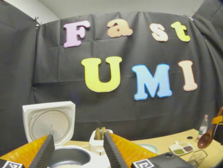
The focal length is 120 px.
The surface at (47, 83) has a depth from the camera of 101.1 centimetres.
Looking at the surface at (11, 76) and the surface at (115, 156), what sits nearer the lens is the surface at (115, 156).
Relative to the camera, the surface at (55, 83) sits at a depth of 100.8 centimetres.
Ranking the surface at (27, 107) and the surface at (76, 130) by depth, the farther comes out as the surface at (76, 130).
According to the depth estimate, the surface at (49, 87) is 100.2 centimetres from the camera.
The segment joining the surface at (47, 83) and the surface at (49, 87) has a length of 5.7 centimetres.
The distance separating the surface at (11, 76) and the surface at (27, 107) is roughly 66.6 centimetres.
